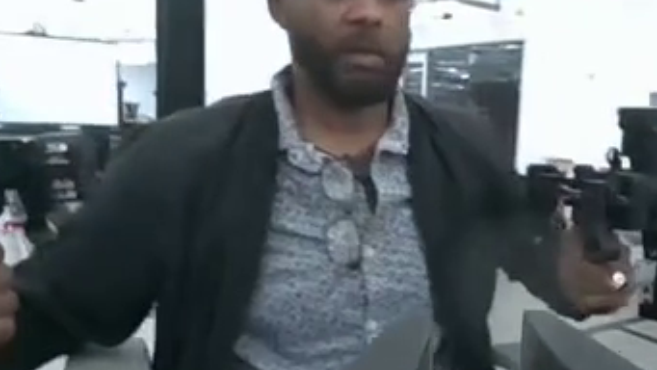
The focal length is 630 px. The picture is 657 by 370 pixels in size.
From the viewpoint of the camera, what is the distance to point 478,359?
83.6 centimetres

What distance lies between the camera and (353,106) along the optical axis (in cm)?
75.0

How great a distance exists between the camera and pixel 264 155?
2.380ft

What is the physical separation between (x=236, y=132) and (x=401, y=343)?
25.60 inches

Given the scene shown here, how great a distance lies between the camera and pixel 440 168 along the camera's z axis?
826 millimetres

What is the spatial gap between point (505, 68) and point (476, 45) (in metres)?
0.305

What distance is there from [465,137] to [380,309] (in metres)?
0.261

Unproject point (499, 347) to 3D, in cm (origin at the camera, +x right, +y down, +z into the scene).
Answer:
(24.5, 23.2, 85.5)

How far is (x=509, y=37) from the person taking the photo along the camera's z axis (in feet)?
16.562

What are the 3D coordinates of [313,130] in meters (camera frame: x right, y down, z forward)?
(-0.015, -0.065, 0.767)

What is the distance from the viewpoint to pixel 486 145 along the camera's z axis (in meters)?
0.855

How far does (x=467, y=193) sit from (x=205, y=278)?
0.361 m

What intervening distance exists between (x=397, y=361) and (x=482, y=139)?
0.810m

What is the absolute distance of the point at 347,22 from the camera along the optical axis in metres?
0.665

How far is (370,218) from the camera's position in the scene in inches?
31.40

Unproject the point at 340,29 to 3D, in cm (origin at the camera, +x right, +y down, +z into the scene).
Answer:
(1.5, -16.1, 66.9)

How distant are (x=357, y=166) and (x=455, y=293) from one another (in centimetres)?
21.7

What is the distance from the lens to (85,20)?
4.217m
